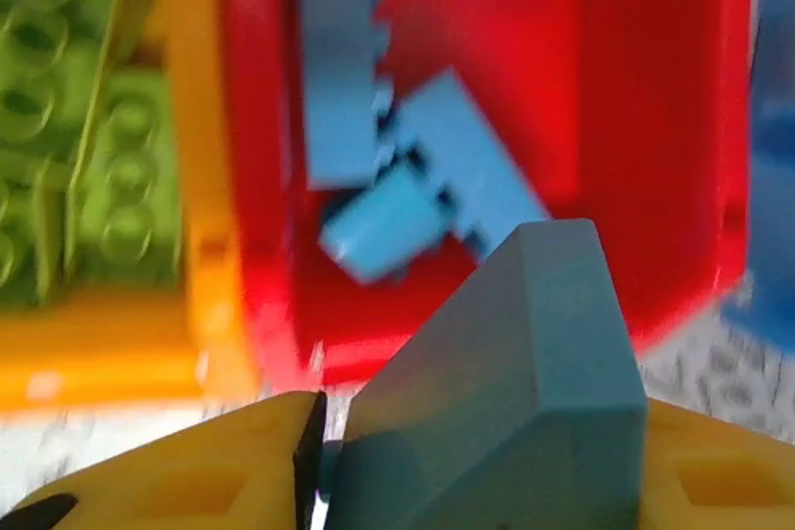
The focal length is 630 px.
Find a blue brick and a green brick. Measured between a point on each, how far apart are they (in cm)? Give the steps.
Blue brick: pixel (493, 455), depth ~ 6.2 cm
Green brick: pixel (123, 200), depth ~ 18.1 cm
Offset across the image ~ 10.1 cm
Depth offset = 18.1 - 6.2 = 11.9 cm
Straight-line distance = sqrt(offset across the image**2 + depth offset**2) = sqrt(10.1**2 + 11.9**2) = 15.6 cm
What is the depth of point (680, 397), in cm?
24.8
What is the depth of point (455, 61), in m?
0.210
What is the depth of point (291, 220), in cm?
13.9
